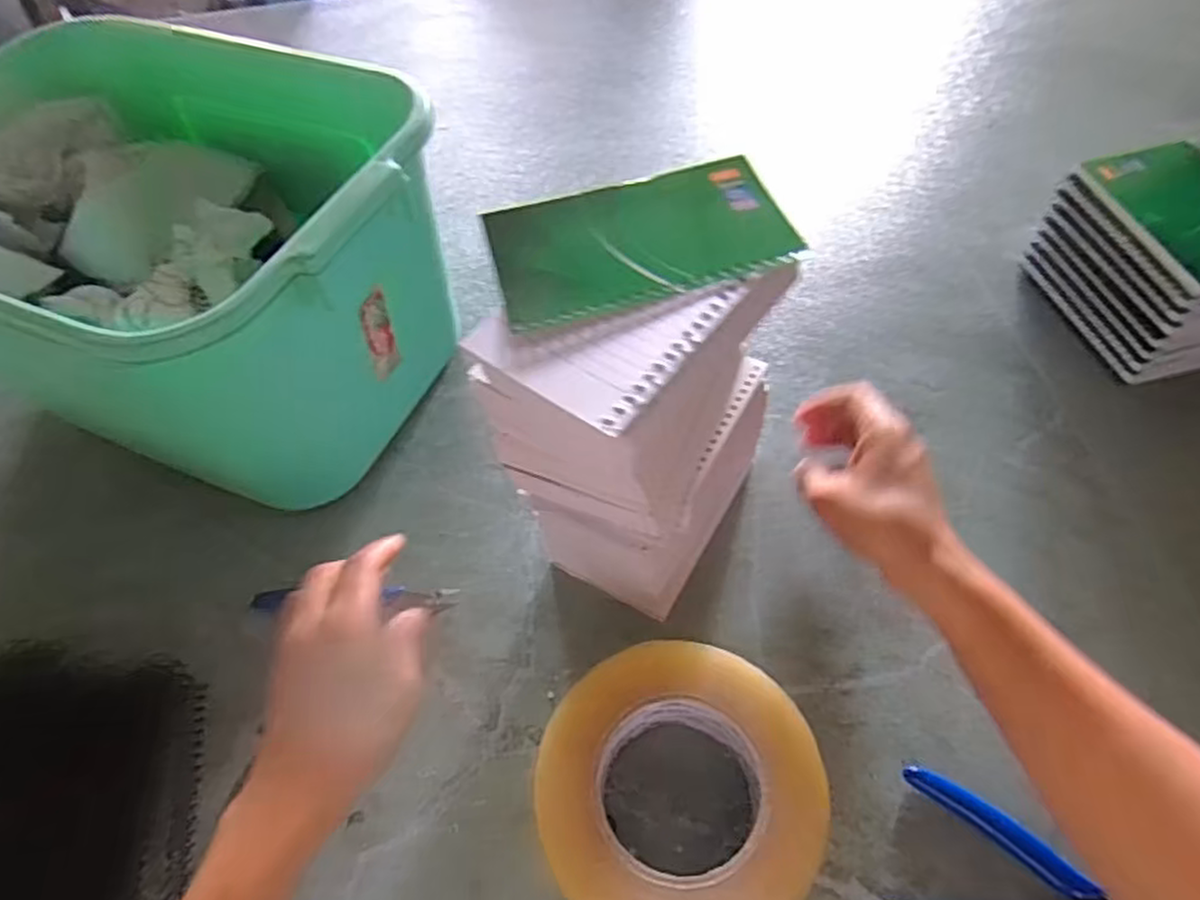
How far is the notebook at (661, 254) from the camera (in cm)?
31.5
